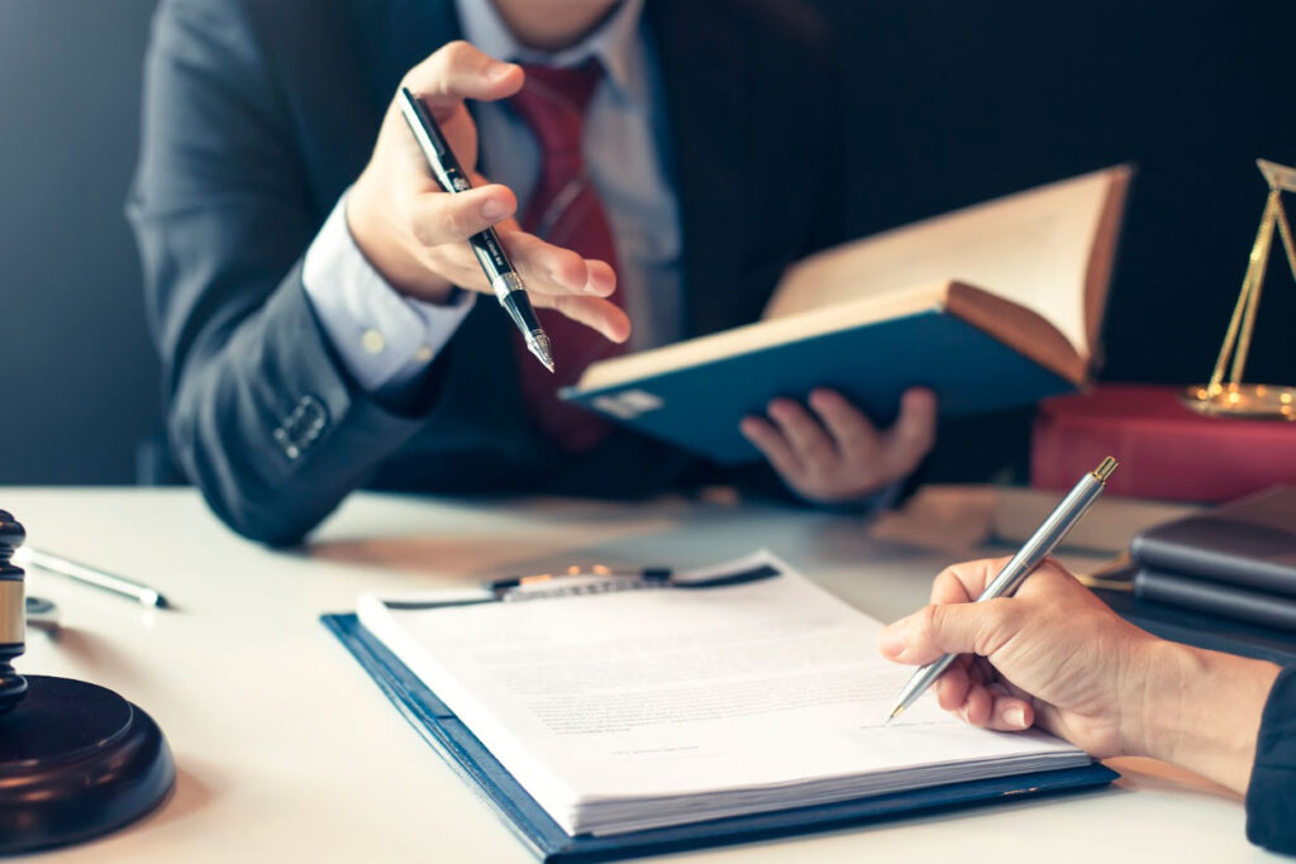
The white shirt cuff located at <375, 313> sits 86.1 centimetres from the camera.
The black fountain pen located at <479, 239> sits 73.6 centimetres from the camera.
The silver ballpoint pen located at <1019, 568> sits 67.2 centimetres from the camera.
The spot at <306, 672> sits 73.5 centimetres from the camera.
The spot at <666, 318> sits 117.8 centimetres from the camera.
The spot at <363, 320> sits 86.7 centimetres from the camera.
The camera is separated from the spot at <1187, 539> by 76.7 centimetres.
